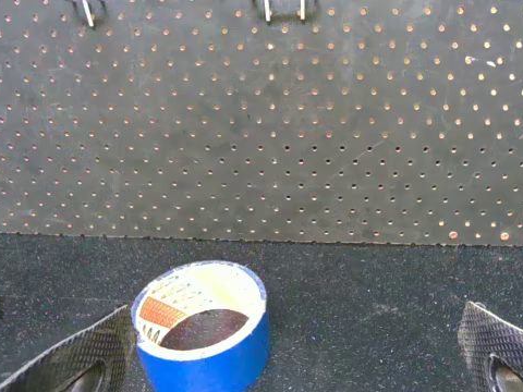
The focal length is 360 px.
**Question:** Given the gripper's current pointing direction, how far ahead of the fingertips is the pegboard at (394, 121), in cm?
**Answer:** 24.5 cm

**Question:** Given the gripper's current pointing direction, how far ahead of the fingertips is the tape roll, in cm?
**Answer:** 13.4 cm

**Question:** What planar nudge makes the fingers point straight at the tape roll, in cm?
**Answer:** left by 8.1 cm, down by 15.3 cm

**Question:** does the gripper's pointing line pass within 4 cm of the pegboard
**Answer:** nope

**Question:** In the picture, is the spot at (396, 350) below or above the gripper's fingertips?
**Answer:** below

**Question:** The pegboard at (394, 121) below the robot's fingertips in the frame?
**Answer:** nope

